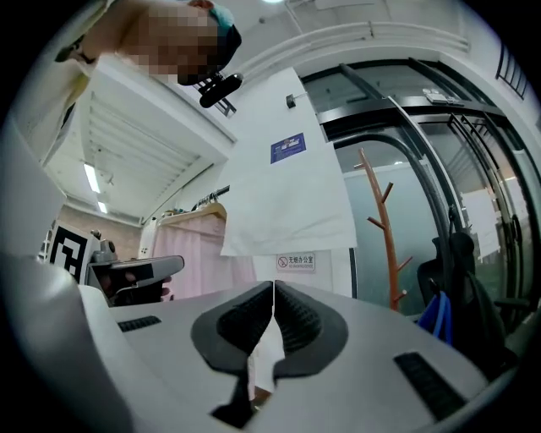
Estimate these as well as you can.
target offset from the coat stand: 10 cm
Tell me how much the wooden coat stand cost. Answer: The photo doesn't show what the coat stand cost, so I can't tell.
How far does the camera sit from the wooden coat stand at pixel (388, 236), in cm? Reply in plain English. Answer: Maybe 40.2 cm.
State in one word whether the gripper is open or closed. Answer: Closed
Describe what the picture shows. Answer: A fisheye view over a gripper's black jaws shows an indoor room with a person in a cap leaning in at the upper left, pink fabric hanging on a rack, signs on a white surface, and a wooden coat stand near dark-framed glass panels.
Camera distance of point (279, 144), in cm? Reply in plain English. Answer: 101.0 cm or so.
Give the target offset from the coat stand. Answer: 10 cm
